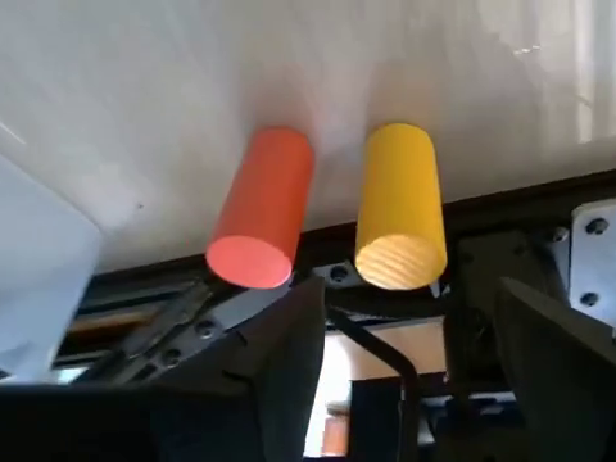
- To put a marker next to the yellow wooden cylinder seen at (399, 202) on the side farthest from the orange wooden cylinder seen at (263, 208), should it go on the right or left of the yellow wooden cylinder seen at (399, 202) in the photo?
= right
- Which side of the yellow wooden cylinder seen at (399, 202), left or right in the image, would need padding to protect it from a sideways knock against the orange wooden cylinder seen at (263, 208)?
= left
